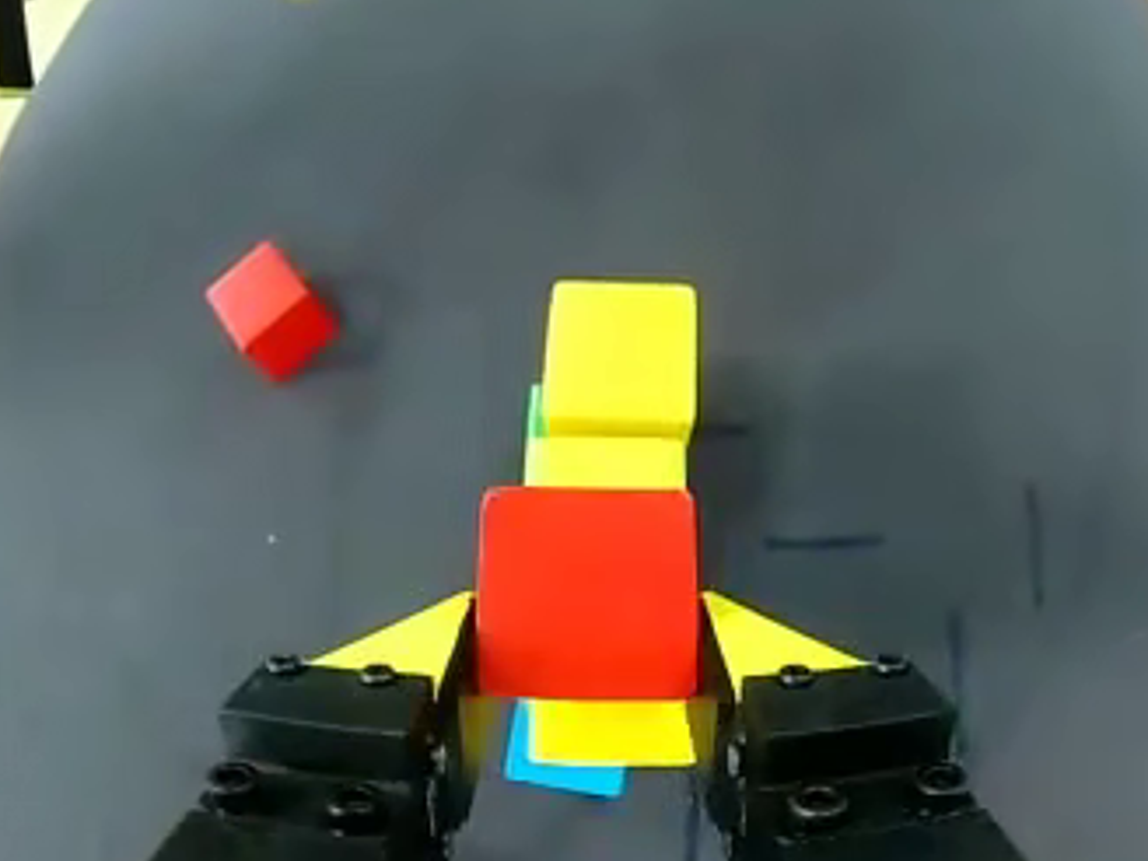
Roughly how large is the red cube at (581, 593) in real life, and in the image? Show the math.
Actual size ~ 3.1 cm
Edges: (477, 593), (698, 593)
Apparent size = 698 - 477 = 221 px
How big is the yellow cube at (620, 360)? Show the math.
Actual size ~ 3.2 cm
Edges: (617, 436), (623, 286)
Apparent size = sqrt((623 - 617)**2 + (436 - 286)**2) = 150 px
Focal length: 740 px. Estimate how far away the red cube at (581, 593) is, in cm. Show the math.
Distance = focal length * actual size / apparent size = 740 * 3.1 / 221 = 10.4 cm
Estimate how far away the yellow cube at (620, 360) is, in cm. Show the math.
Distance = focal length * actual size / apparent size = 740 * 3.2 / 150 = 15.8 cm
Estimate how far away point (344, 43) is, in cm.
31.6
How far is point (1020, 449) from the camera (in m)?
0.226
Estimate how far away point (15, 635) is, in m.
0.197
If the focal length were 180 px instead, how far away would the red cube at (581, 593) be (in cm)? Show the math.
Distance = focal length * actual size / apparent size = 180 * 3.1 / 221 = 2.5 cm
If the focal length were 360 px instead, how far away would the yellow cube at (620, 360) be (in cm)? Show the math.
Distance = focal length * actual size / apparent size = 360 * 3.2 / 150 = 7.7 cm
